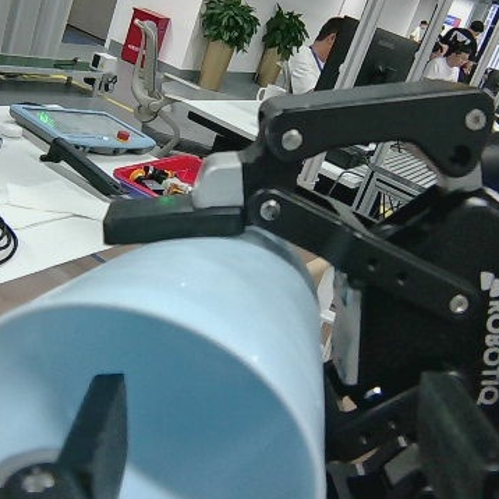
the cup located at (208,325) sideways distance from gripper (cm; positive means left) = +1.7
